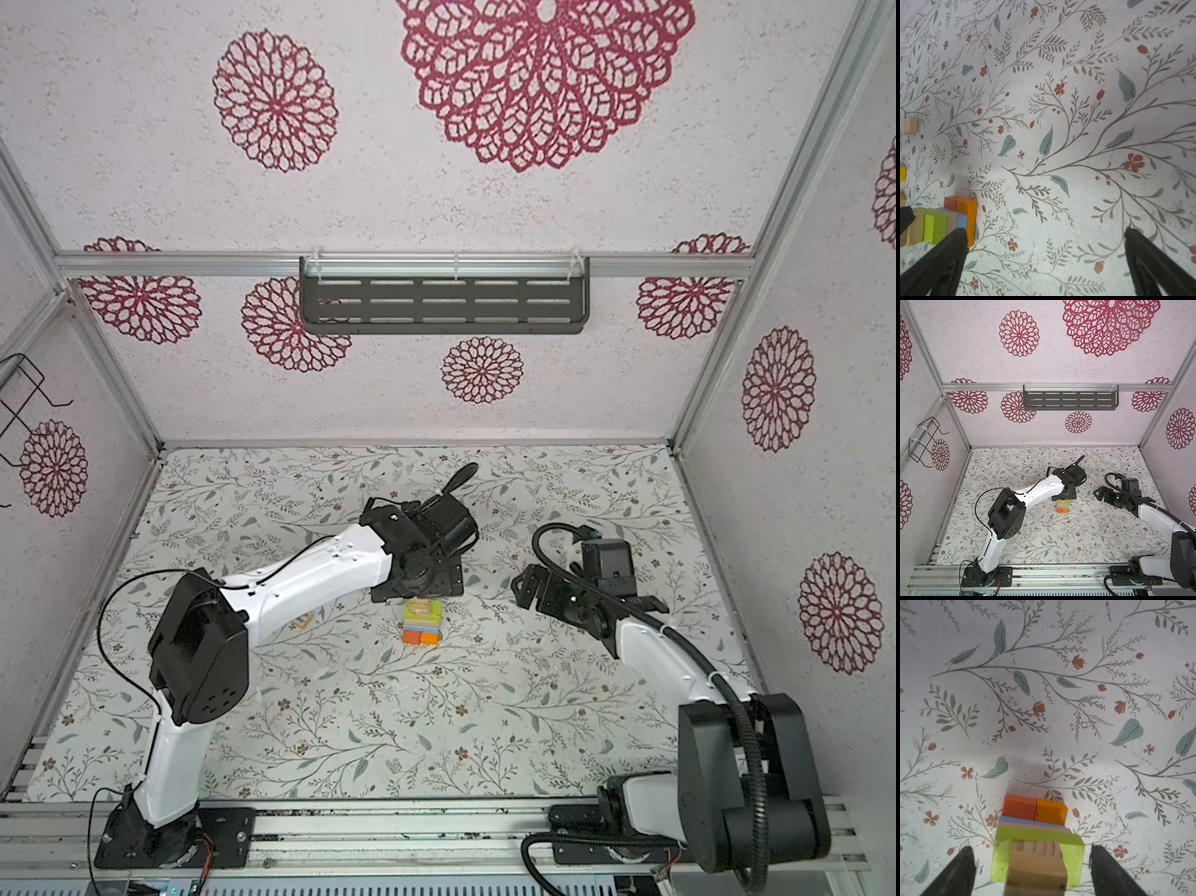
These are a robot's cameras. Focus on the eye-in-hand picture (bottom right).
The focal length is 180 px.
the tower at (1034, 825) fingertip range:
4.5 cm
